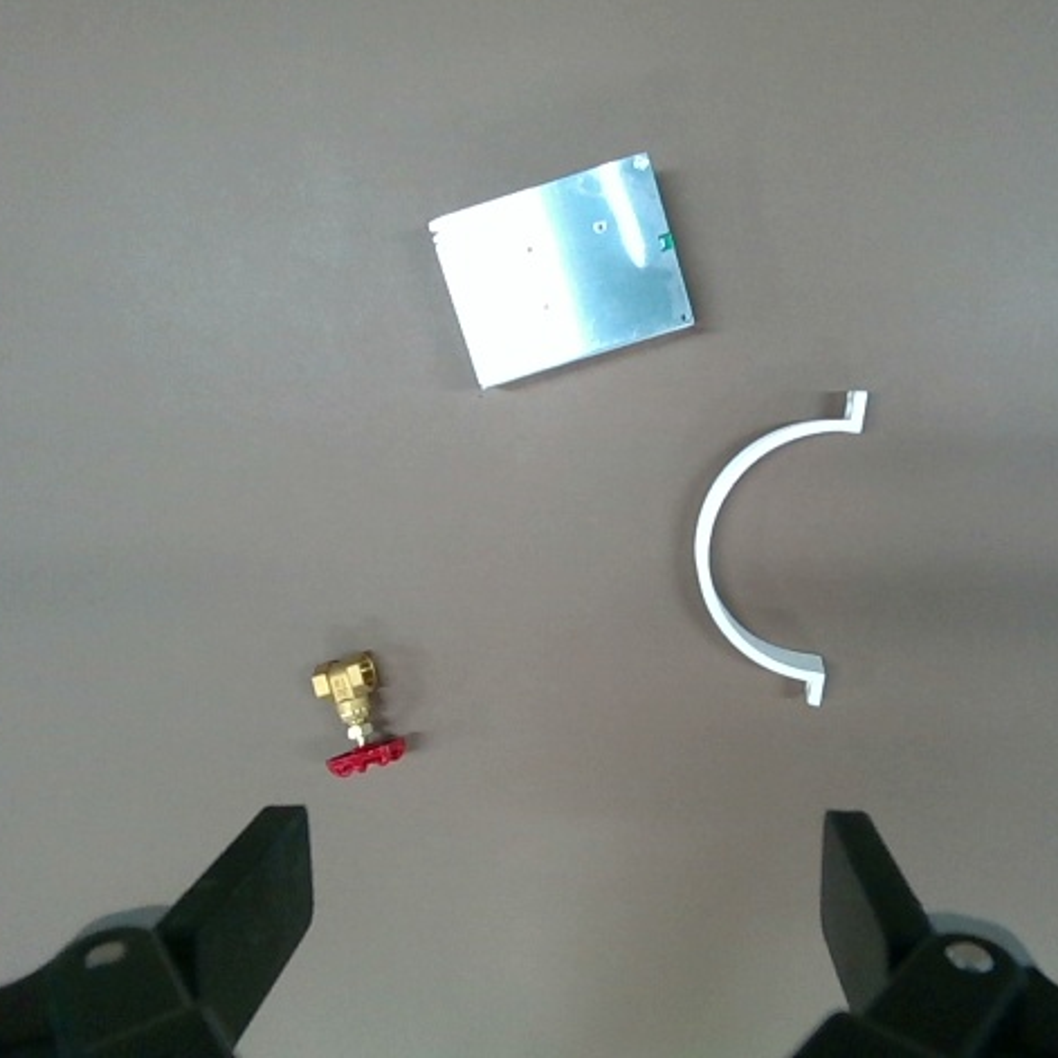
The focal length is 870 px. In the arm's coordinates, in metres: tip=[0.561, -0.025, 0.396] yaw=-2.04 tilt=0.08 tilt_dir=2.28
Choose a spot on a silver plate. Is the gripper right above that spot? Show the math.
Silver plate: at (560, 270)
Going straight down, the gripper lands at: (623, 525)
Offset right in the image ≈ -0.031 m
Offset up in the image ≈ 0.155 m
Image right, in the arm's axes = (cos(yaw), sin(yaw)) = (cos(-2.04), sin(-2.04)) = (-0.452, -0.892)
Image up, in the arm's axes = (-sin(yaw), cos(yaw)) = (0.892, -0.452)
Move = offset right · image right + offset up · image up = -0.031 · (-0.452, -0.892) + 0.155 · (0.892, -0.452) = (0.152, -0.042) m
Target = tip + move = (0.561, -0.025) + (0.152, -0.042) = (0.713, -0.067) m
Distance to move = √(0.152² + (-0.042)²) = 0.158 m
Lined up (within 0.02 m)? 0.158 ≥ 0.02, so no
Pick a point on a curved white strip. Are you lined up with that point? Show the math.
Curved white strip: at (789, 663)
Going straight down, the gripper lands at: (623, 525)
Offset right in the image ≈ 0.104 m
Offset up in the image ≈ -0.086 m
Image right, in the arm's axes = (cos(yaw), sin(yaw)) = (cos(-2.04), sin(-2.04)) = (-0.452, -0.892)
Image up, in the arm's axes = (-sin(yaw), cos(yaw)) = (0.892, -0.452)
Move = offset right · image right + offset up · image up = 0.104 · (-0.452, -0.892) + (-0.086) · (0.892, -0.452) = (-0.124, -0.054) m
Target = tip + move = (0.561, -0.025) + (-0.124, -0.054) = (0.437, -0.079) m
Distance to move = √((-0.124)² + (-0.054)²) = 0.135 m
Lined up (within 0.02 m)? 0.135 ≥ 0.02, so no
